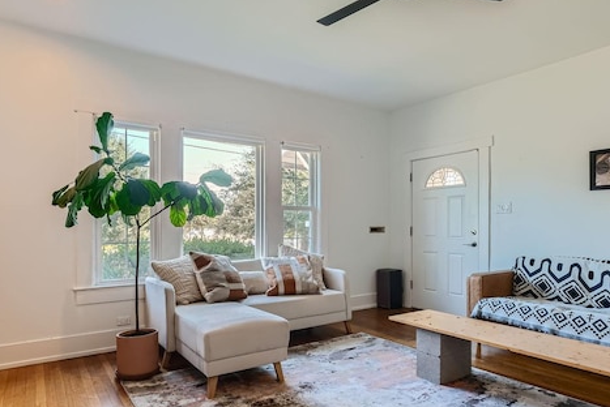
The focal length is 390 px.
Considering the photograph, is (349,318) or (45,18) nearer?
(45,18)

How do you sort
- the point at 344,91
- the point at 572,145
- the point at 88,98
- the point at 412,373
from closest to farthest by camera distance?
the point at 412,373, the point at 88,98, the point at 572,145, the point at 344,91

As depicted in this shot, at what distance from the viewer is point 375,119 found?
5499 millimetres

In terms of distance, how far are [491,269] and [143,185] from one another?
12.3ft

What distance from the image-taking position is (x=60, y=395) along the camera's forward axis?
2.31 meters

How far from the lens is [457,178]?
4803mm

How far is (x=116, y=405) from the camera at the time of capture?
2224 mm

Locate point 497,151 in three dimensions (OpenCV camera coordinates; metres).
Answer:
(2.09, -0.55, 4.45)

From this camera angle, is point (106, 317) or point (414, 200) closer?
point (106, 317)

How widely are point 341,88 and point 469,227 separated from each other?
2212 millimetres

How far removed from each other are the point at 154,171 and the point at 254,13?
166cm

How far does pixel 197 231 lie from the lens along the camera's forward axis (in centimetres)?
389

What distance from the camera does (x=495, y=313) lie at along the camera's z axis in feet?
10.7

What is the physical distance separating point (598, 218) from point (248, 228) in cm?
334

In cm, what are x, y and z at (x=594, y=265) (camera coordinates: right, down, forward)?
(249, 55, 349)

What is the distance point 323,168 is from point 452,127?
1622 millimetres

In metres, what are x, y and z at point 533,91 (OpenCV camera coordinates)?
(2.30, -1.11, 4.20)

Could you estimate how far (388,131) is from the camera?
5634 mm

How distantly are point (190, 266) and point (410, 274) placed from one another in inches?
122

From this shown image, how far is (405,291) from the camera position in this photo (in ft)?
17.2

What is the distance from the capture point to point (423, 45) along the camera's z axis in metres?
3.61

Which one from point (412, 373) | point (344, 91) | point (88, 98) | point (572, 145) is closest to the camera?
point (412, 373)
